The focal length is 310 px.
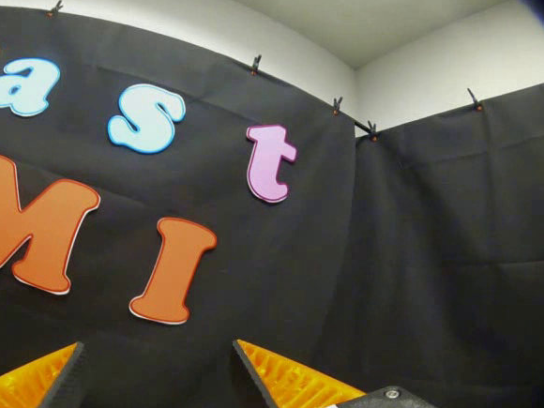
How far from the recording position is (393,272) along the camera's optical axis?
86.2 centimetres

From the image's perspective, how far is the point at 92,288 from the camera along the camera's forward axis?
55.4 cm

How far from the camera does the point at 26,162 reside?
50.9 centimetres

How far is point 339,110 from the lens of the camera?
1.15 metres

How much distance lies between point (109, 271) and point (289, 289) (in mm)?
498

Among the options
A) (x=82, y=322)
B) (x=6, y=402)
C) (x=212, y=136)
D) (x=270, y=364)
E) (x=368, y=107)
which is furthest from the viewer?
(x=368, y=107)

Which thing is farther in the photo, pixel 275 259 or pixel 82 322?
pixel 275 259

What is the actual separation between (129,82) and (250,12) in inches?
58.36

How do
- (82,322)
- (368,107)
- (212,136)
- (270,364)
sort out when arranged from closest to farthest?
1. (270,364)
2. (82,322)
3. (212,136)
4. (368,107)

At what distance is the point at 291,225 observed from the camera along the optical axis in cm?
87.4

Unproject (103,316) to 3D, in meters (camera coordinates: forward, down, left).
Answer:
(0.556, 0.299, 0.364)

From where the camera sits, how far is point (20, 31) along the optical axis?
21.85 inches

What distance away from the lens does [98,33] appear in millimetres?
708

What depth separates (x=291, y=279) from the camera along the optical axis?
84.2 cm

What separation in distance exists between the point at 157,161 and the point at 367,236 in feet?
2.34

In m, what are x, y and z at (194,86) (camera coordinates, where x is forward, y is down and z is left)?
(0.815, -0.401, 0.206)

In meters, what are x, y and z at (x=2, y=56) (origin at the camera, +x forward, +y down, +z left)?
(0.512, -0.541, 0.732)

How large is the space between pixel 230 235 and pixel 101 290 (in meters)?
0.36

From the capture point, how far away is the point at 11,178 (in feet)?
1.58

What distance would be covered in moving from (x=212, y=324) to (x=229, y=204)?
35.7 centimetres

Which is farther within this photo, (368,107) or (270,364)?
(368,107)

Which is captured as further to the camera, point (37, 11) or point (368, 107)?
point (368, 107)

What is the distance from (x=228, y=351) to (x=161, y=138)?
26.18 inches
